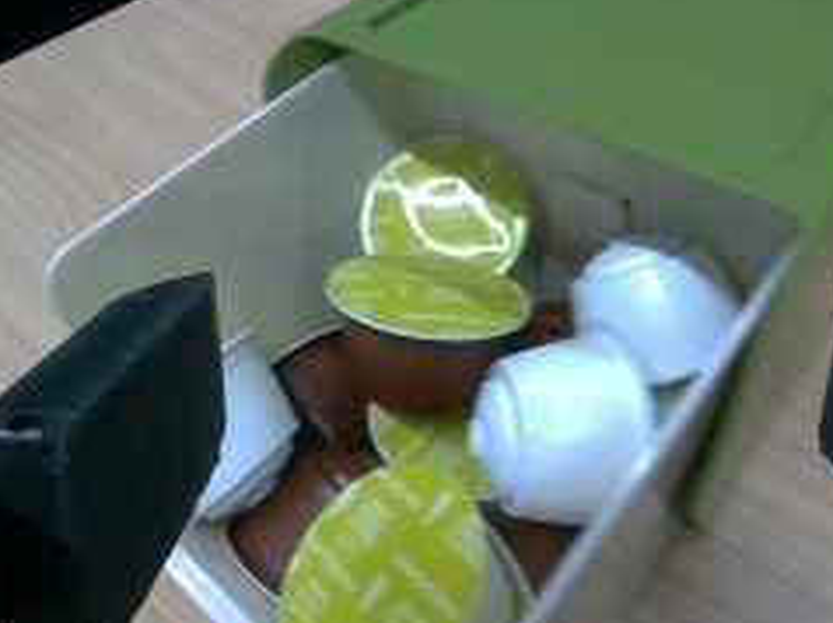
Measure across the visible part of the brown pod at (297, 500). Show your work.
Real size: about 3.7 cm
Edge pixels: (245, 566), (340, 449)
Apparent size = sqrt((340 - 245)^2 + (566 - 449)^2) = 151 px
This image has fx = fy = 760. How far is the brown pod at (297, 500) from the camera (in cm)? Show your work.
Distance = focal length * real size / apparent size = 760 * 3.7 / 151 = 18.6 cm
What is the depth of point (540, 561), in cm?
18.2
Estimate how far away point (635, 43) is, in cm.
19.5
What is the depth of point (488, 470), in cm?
17.9
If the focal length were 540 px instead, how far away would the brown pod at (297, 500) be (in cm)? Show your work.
Distance = focal length * real size / apparent size = 540 * 3.7 / 151 = 13.2 cm
